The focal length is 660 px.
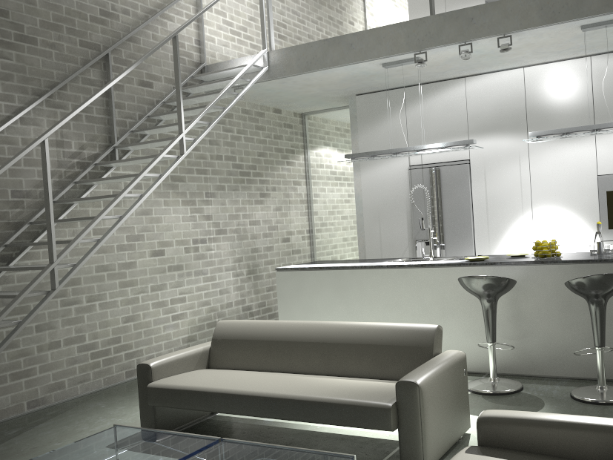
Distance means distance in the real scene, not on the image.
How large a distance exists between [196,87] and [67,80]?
151cm

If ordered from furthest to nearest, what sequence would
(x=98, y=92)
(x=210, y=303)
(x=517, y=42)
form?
(x=210, y=303) → (x=517, y=42) → (x=98, y=92)

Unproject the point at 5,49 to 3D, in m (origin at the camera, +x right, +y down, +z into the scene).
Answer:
(-2.47, -1.48, 5.53)

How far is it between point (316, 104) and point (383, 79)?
5.24ft

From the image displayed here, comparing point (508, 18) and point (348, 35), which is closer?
point (508, 18)

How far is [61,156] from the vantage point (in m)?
5.94

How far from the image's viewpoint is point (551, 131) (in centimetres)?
590

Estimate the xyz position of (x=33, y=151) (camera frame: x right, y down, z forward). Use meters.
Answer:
(-2.32, -0.67, 5.70)

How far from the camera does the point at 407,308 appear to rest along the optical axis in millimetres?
6015

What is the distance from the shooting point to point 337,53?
6.73m

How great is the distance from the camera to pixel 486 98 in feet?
24.4

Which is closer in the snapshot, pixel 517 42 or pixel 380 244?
pixel 517 42

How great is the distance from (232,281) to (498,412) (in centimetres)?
538

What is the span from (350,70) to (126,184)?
8.49ft

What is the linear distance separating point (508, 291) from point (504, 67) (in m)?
3.17

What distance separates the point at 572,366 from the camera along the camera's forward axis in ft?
17.3

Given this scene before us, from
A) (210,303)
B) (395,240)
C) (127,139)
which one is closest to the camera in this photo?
(127,139)

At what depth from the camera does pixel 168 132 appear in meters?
7.12

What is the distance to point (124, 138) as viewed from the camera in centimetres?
649

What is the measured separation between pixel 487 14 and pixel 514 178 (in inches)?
82.0

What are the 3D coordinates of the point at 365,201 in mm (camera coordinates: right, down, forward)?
(752, -361, 8294)

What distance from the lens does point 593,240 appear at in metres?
6.91
